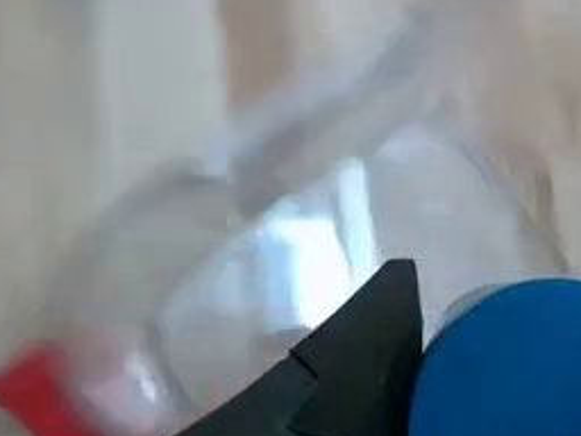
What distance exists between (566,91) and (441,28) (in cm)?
6.2

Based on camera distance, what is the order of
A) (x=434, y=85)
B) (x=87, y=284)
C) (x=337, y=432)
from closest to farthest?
(x=337, y=432)
(x=87, y=284)
(x=434, y=85)

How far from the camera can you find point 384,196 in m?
0.29

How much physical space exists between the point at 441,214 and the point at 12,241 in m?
0.15

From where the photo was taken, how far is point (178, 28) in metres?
0.29

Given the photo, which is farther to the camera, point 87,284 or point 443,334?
point 87,284

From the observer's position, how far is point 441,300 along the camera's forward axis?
28.3cm

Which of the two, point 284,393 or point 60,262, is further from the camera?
point 60,262

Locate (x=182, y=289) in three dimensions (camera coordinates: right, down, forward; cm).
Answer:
(-3.6, 2.5, 27.6)

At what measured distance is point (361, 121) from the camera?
29.1cm

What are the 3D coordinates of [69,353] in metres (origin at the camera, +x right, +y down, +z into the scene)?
(-0.071, 0.044, 0.270)

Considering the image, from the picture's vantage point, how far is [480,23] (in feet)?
0.99

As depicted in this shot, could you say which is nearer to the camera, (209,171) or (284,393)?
(284,393)

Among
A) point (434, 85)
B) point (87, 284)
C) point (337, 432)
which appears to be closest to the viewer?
point (337, 432)

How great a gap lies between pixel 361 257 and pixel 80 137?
109mm

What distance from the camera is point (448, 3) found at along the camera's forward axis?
0.30 metres

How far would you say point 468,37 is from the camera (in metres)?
0.30

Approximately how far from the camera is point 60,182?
27.9 cm

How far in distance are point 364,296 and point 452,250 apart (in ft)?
0.65

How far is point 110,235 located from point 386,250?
98mm

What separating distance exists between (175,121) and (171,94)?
0.01 meters

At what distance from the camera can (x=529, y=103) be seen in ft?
0.98

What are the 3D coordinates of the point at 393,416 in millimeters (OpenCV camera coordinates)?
(11, 21, 80)
